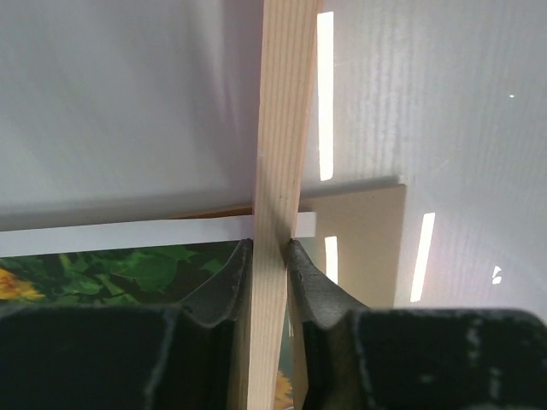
please estimate depth for point (304,194)
Reply in plain English.
Answer:
Seen from the camera, point (304,194) lies at a depth of 0.158 meters.
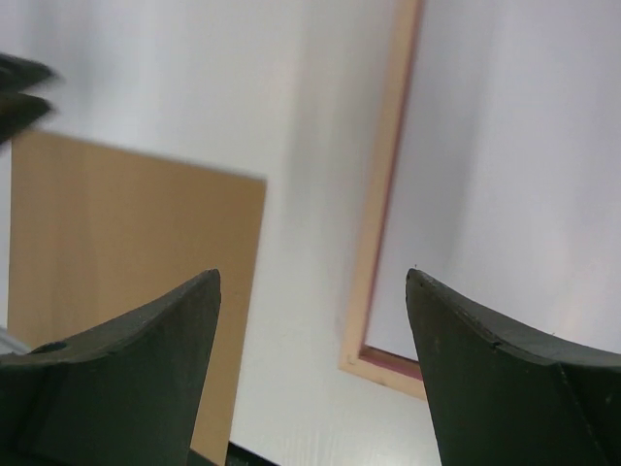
please estimate depth for point (591,213)
Reply in plain English.
Answer:
Seen from the camera, point (591,213) lies at a depth of 0.239 meters.
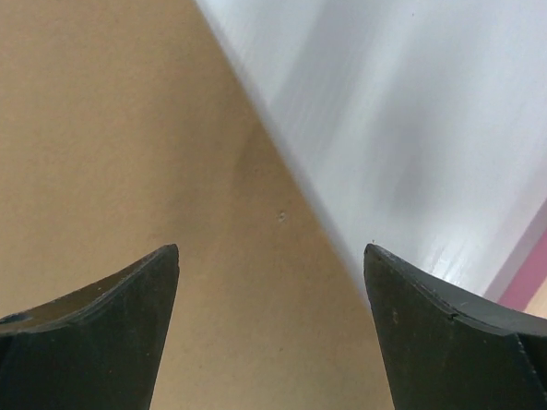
please estimate depth for point (9,256)
Reply in plain English.
Answer:
Seen from the camera, point (9,256) lies at a depth of 0.216 meters.
